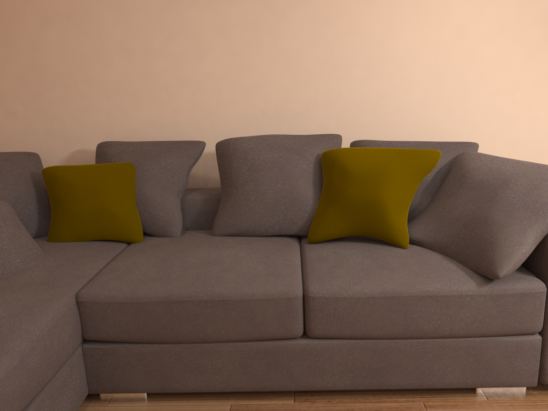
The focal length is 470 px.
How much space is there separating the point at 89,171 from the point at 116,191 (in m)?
0.22

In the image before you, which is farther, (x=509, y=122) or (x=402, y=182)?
(x=509, y=122)

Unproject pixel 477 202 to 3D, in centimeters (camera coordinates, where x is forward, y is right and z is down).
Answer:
(219, 94, -1)

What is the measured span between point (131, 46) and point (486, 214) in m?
2.46

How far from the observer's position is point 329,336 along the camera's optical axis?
6.78 feet

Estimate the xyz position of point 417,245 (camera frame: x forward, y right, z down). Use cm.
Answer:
(238, 72, 20)

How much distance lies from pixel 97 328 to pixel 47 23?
7.23 ft

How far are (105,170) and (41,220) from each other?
512mm

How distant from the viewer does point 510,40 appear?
3113 mm

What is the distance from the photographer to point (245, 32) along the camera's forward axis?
10.3ft

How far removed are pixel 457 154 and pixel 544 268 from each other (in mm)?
808

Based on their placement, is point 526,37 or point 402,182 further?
point 526,37

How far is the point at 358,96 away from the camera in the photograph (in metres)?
3.23

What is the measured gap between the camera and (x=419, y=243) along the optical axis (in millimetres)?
2370

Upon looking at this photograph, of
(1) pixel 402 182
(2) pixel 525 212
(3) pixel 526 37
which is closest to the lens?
(2) pixel 525 212

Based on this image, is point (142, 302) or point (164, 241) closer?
point (142, 302)

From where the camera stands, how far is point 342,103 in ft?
10.6

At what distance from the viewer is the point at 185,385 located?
2146mm

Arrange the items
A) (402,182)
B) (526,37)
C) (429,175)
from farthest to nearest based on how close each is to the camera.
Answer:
1. (526,37)
2. (429,175)
3. (402,182)

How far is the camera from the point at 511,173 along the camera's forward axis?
86.1 inches

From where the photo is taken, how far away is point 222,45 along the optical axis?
3.18 meters

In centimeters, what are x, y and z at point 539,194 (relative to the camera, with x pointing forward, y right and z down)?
(203, 113, -5)

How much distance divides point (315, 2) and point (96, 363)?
98.0 inches
